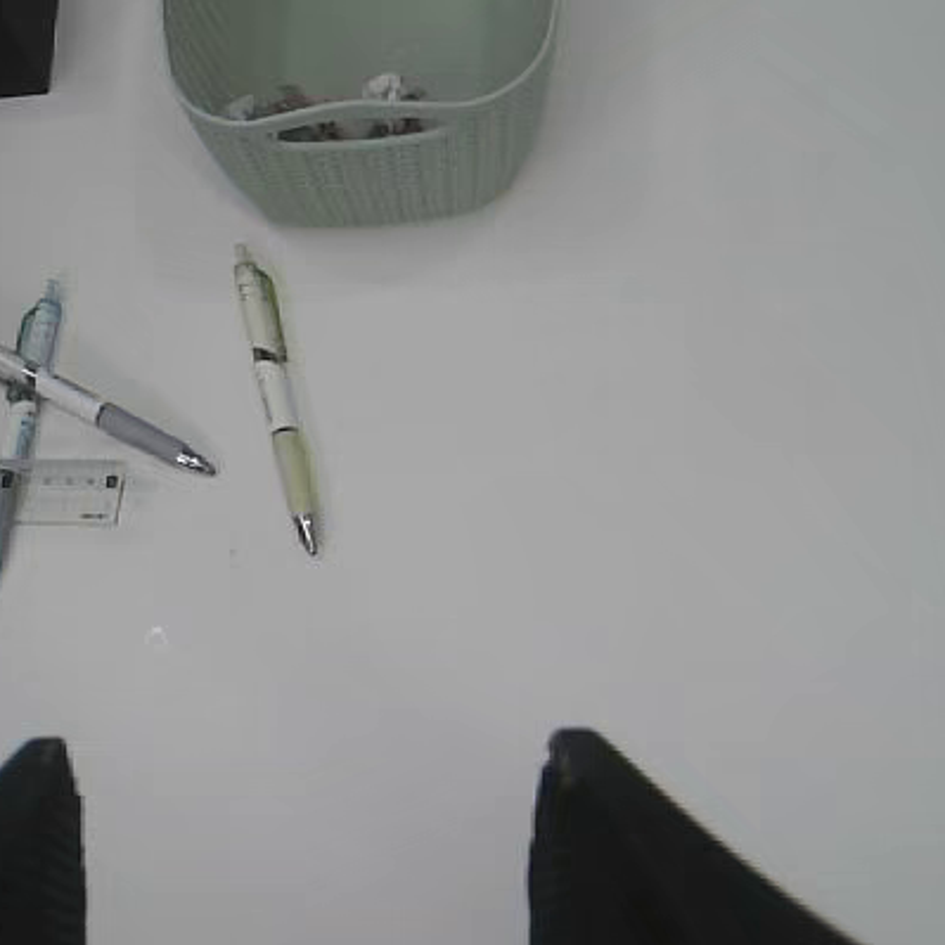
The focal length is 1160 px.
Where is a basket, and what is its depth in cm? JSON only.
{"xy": [477, 53], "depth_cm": 53.4}
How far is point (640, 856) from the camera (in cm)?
9.1
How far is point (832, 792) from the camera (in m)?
0.414
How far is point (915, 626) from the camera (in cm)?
42.5
